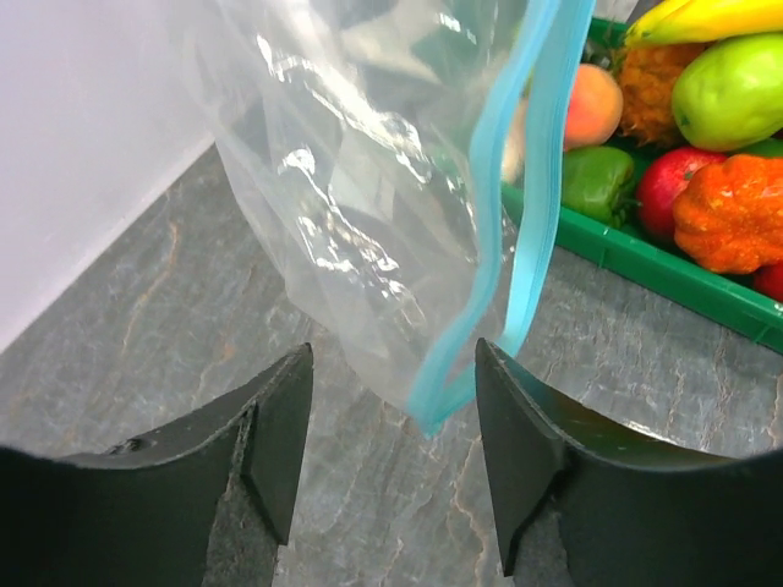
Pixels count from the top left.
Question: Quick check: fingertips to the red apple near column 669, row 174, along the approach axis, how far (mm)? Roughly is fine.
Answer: 230

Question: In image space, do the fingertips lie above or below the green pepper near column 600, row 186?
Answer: below

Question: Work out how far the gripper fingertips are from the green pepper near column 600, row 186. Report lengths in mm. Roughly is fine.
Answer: 307

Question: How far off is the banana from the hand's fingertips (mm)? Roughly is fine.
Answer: 324

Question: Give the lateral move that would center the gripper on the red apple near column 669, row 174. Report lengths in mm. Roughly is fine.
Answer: right: 215

